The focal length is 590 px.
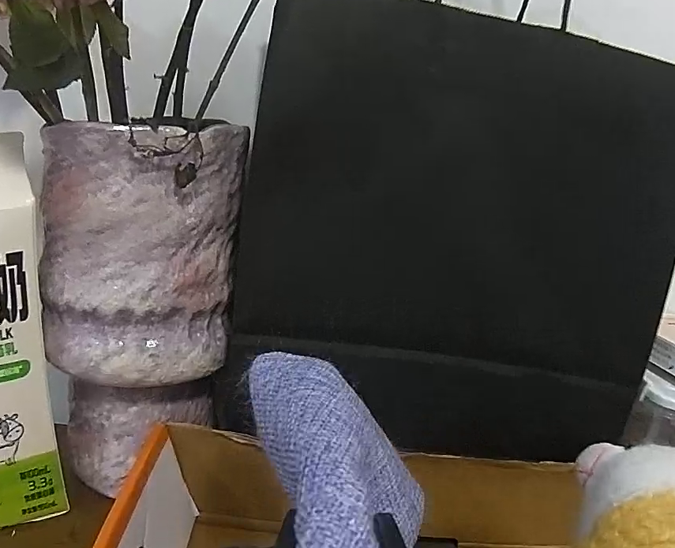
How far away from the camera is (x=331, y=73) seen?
29.8 centimetres

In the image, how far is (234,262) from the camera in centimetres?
33.1

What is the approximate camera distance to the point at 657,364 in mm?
374

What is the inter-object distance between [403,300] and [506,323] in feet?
0.201

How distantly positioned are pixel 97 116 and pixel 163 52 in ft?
0.427

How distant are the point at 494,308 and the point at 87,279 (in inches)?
8.87

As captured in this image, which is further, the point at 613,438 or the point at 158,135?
the point at 613,438

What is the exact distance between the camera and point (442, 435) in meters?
0.341

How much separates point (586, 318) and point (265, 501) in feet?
0.730

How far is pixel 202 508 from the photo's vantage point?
0.339 m

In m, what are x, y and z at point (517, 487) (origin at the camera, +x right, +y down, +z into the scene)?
(0.112, 0.129, 0.335)

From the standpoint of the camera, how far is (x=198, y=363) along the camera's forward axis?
1.073 feet

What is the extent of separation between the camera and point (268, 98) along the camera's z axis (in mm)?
299

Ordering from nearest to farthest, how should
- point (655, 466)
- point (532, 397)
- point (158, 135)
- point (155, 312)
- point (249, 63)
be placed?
1. point (655, 466)
2. point (158, 135)
3. point (155, 312)
4. point (532, 397)
5. point (249, 63)

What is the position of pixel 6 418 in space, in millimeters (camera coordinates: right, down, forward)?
(-189, 75, 290)

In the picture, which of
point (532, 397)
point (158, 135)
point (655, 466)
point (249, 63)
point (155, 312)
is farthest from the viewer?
point (249, 63)

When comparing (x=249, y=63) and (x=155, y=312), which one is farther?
(x=249, y=63)

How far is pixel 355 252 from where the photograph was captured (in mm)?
320

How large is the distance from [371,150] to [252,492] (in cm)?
21.1

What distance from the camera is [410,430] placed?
1.113 ft

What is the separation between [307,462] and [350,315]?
0.661 feet

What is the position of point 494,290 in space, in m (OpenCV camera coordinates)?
(0.088, 0.008, 0.324)

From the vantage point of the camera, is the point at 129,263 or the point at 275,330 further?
the point at 275,330
